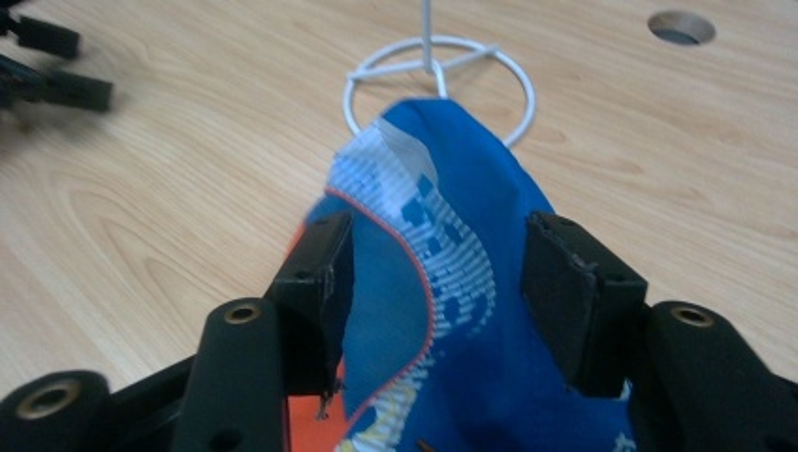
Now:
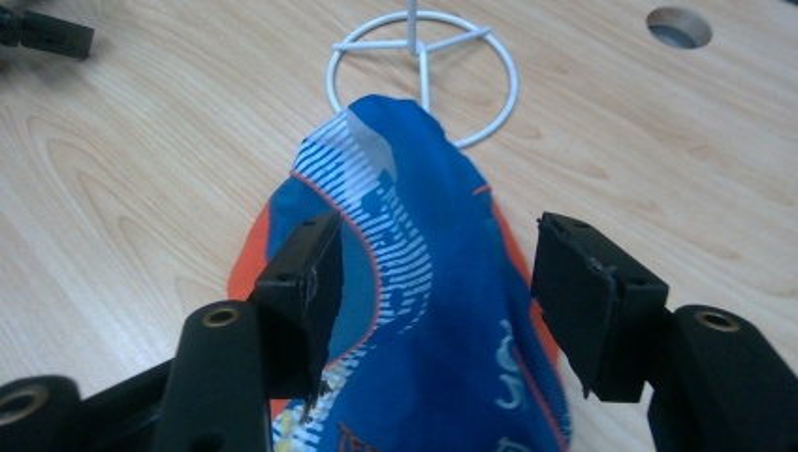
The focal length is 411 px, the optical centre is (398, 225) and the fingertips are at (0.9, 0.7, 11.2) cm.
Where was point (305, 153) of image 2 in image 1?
[339, 168]
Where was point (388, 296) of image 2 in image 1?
[442, 308]
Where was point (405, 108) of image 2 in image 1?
[443, 107]
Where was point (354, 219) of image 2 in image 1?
[397, 229]
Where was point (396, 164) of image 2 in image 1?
[436, 167]
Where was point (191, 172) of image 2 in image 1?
[216, 208]
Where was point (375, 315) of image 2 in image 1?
[430, 328]
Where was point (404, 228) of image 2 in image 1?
[451, 229]
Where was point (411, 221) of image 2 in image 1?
[460, 220]
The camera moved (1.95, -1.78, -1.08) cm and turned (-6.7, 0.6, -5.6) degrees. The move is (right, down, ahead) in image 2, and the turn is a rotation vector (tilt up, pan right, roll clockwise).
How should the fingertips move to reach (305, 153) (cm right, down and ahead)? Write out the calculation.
In image 1: (339, 168)
Lens distortion: small
Without the rotation = (339, 168) rotated by (6.7, -0.6, 5.6) degrees = (341, 112)
Disparity in y = 112 - 153 = -41 px
Pixels from centre = 112 - 225 = -113 px
Depth = (focal length * move down - pixels from centre * move ahead) / disparity = (411 * (-1.78) - (-113) * (-1.08)) / (-41) = (-731.58 - 122.04) / (-41) = -853.62 / (-41) = 20.8 cm
Right of the camera = (x - centre x) * depth / focal length = (305 - 398) * 20.8 / 411 = -4.7 cm
Down from the camera = (y - centre y) * depth / focal length = (153 - 225) * 20.8 / 411 = -3.6 cm
From the fingertips = (right, down, depth) - fingertips = (-4.7, -3.6, 20.8) - (0.9, 0.7, 11.2) = (-5.6, -4.3, 9.6) cm
Would closing now pinch that exact spot? no
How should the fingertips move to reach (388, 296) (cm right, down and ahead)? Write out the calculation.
In image 1: (442, 308)
Lens distortion: small
Without the rotation = (442, 308) rotated by (6.7, -0.6, 5.6) degrees = (431, 263)
Disparity in x = 431 - 388 = 43 px
Pixels from centre = 431 - 398 = 33 px
Depth = (focal length * move right - pixels from centre * move ahead) / disparity = (411 * 1.95 - 33 * (-1.08)) / 43 = (801.45 - (-35.64)) / 43 = 837.09 / 43 = 19.5 cm
Right of the camera = (x - centre x) * depth / focal length = (388 - 398) * 19.5 / 411 = -0.5 cm
Down from the camera = (y - centre y) * depth / focal length = (296 - 225) * 19.5 / 411 = 3.4 cm
From the fingertips = (right, down, depth) - fingertips = (-0.5, 3.4, 19.5) - (0.9, 0.7, 11.2) = (-1.4, 2.7, 8.3) cm
Would closing now pinch that exact spot? no
